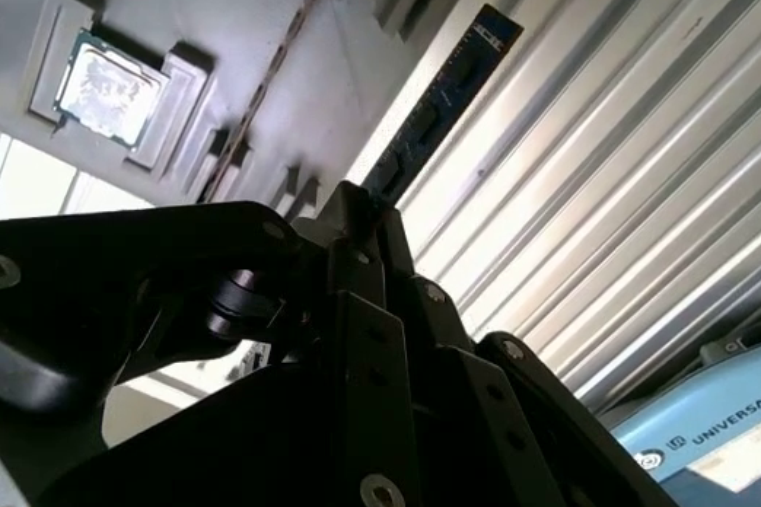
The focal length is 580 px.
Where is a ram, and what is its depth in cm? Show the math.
Location: (445, 88)
Opposite edges: (380, 196), (504, 16)
Span in pixels = √((504 - 380)² + (196 - 16)²) = 219 px
Real span ≈ 5.2 cm
Depth = focal length × real span / span in pixels = 580 × 5.2 / 219 = 13.8 cm
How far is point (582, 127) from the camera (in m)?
0.255
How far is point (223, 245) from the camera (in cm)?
9.9
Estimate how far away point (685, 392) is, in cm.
29.0
